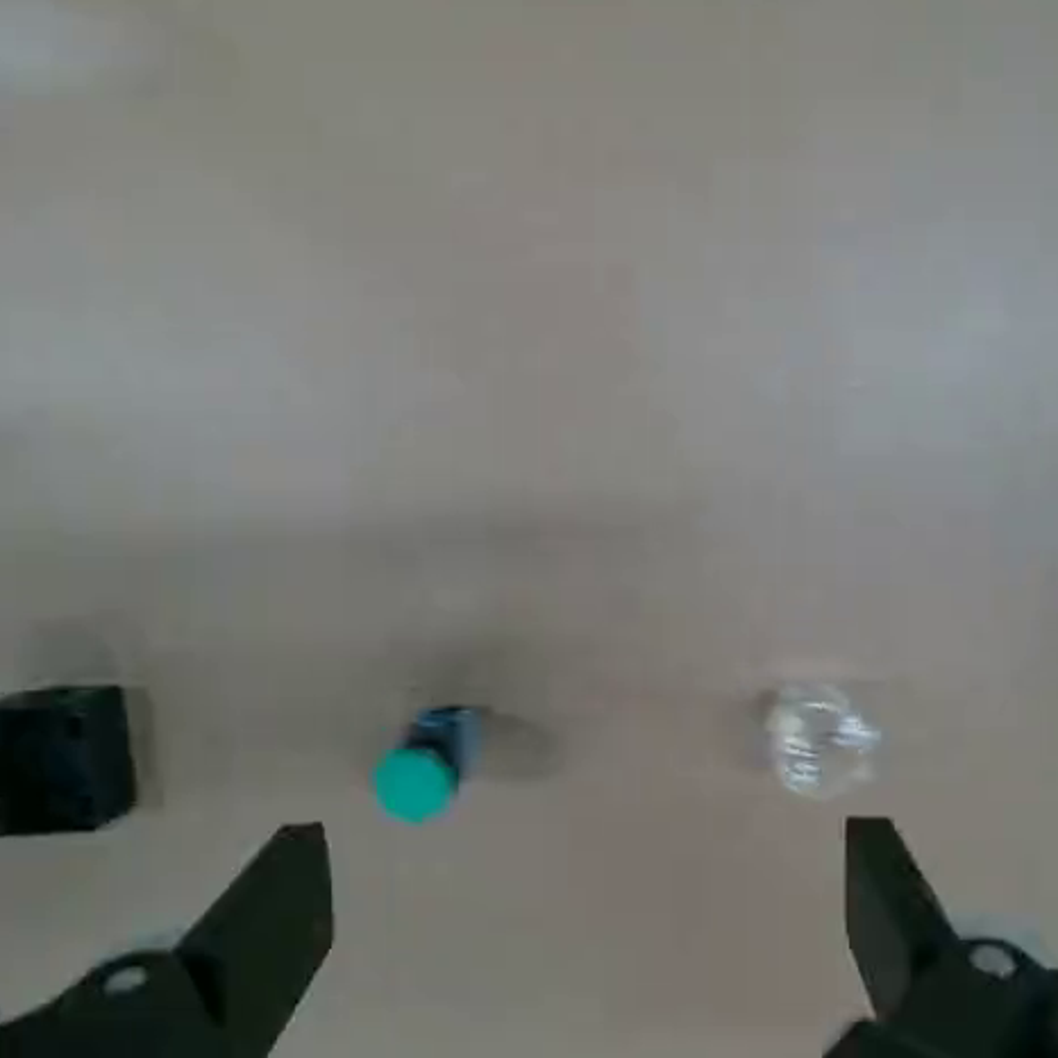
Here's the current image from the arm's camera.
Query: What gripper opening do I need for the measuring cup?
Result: 2.5 inches
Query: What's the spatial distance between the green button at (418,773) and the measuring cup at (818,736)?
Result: 8.6 inches
